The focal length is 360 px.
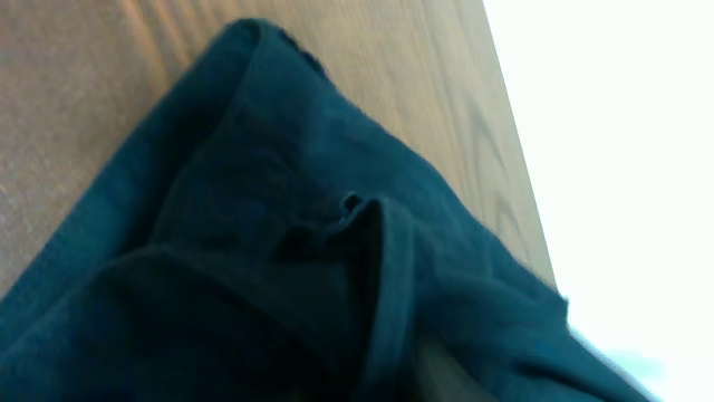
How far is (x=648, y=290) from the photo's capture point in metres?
0.39

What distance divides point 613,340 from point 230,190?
507 millimetres

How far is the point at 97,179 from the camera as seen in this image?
11.6 centimetres

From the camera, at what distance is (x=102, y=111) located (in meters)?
0.12

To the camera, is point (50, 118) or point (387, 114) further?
point (387, 114)

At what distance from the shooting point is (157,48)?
13.5 centimetres

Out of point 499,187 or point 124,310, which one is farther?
point 499,187

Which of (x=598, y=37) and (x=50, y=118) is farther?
(x=598, y=37)

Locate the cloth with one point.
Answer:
(279, 223)

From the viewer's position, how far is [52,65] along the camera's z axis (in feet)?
0.37

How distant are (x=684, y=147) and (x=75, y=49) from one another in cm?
43.2

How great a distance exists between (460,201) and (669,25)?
227mm

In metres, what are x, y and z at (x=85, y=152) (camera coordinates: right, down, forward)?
(-0.089, -0.016, 0.116)

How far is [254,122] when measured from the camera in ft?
0.50

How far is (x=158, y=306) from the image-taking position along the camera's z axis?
10.9 centimetres

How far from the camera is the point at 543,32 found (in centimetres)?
34.4

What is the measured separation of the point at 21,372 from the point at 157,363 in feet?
0.10

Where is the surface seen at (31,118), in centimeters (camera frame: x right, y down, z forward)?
(-9.8, -2.5, 10.7)
